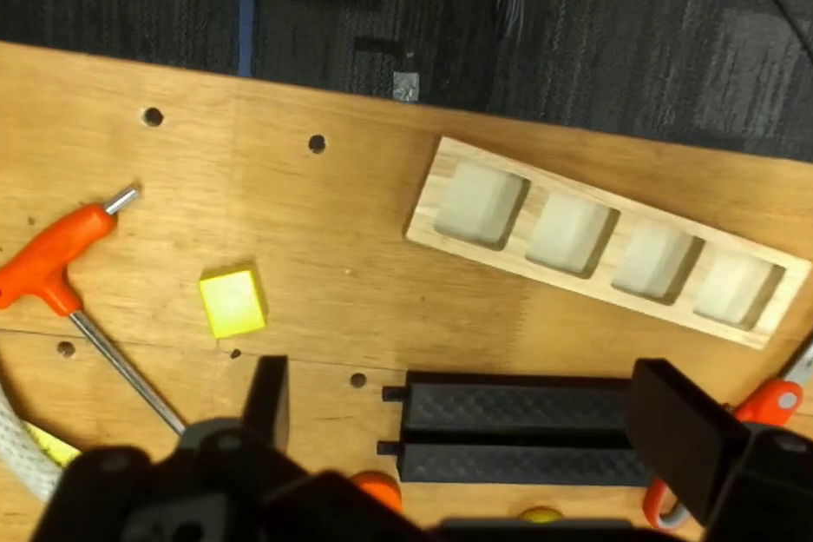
Set the gripper width for the wooden tray at [586, 280]: how wide is it in mm?
Answer: 54 mm
the depth at the wooden tray at [586, 280] in mm?
Answer: 333 mm
